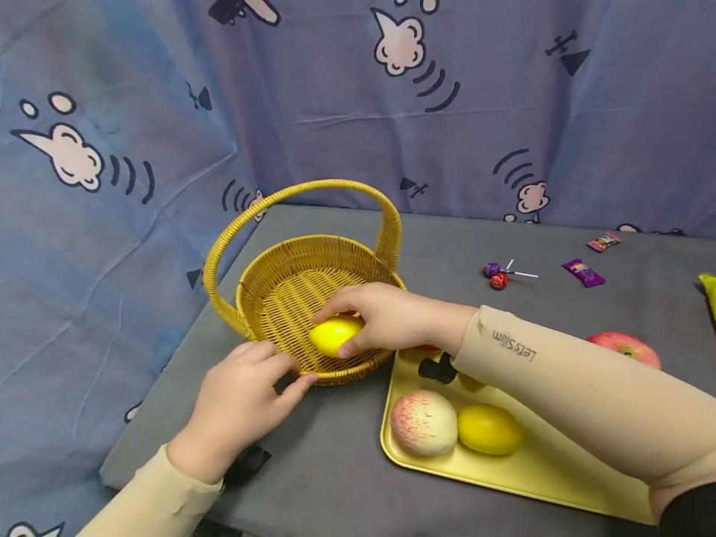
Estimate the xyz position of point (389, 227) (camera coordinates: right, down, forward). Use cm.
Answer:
(4.2, -6.1, 47.9)

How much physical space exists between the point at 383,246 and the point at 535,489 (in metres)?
0.363

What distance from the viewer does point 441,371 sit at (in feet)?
1.310

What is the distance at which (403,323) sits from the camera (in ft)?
1.180

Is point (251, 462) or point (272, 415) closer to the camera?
point (272, 415)

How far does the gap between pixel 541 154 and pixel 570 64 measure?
0.491 ft

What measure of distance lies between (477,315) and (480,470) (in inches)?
8.40

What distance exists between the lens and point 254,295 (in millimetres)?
575

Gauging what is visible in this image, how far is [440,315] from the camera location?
1.164ft

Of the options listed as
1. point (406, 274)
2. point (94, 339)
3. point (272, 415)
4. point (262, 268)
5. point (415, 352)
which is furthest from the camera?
point (406, 274)

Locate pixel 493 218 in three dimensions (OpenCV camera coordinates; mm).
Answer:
(261, -107, 695)

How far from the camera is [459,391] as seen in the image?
45.9cm

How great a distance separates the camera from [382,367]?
1.629ft

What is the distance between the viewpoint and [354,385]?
0.489m

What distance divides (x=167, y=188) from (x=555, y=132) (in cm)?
57.8

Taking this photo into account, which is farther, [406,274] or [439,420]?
[406,274]

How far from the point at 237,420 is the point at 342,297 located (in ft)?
0.567

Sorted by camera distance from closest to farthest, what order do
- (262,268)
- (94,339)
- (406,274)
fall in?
(94,339) → (262,268) → (406,274)

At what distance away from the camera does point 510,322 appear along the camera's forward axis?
0.335 m

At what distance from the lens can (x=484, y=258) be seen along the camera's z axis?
2.110ft

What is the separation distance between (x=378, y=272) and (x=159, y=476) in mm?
379

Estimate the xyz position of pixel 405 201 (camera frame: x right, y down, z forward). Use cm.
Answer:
(9.3, -14.6, 70.5)

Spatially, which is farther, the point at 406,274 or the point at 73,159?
the point at 406,274
